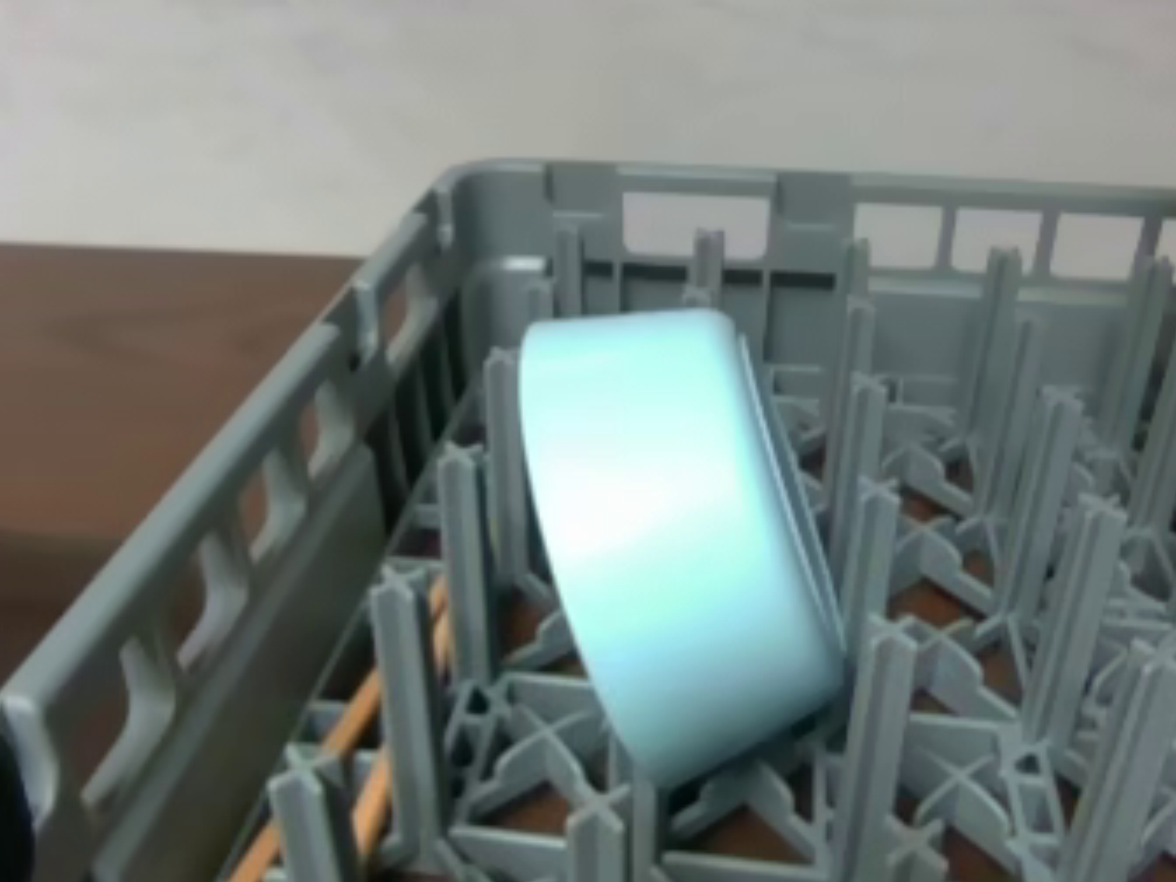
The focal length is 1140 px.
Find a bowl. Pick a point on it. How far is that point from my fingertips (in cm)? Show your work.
Where the fingertips would meet: pixel (609, 832), depth ~ 9.5 cm
Bowl: pixel (677, 547), depth ~ 23.0 cm
Forward = object depth - fingertip depth = 23.0 - 9.5 = 13.5 cm
Right of the fingertips ~ 1.3 cm
Down from the fingertips ~ -0.8 cm
Total distance = sqrt(forward**2 + right**2 + down**2) = sqrt(13.5**2 + 1.3**2 + (-0.8)**2) = 13.6 cm
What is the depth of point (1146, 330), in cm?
41.4
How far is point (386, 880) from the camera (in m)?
0.280
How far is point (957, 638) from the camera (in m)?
0.338
